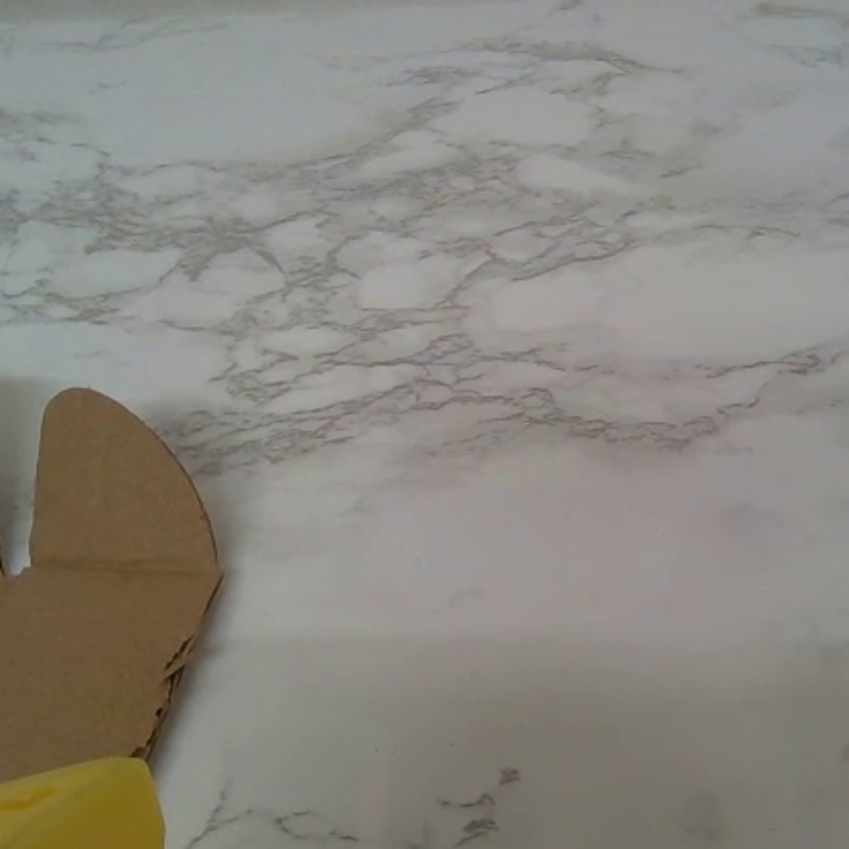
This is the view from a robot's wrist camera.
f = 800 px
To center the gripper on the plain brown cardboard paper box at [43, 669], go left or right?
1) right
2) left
2) left
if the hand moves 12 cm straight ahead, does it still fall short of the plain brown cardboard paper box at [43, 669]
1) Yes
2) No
2) No
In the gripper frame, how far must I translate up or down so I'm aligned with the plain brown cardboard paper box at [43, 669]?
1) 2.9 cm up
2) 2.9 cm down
2) 2.9 cm down
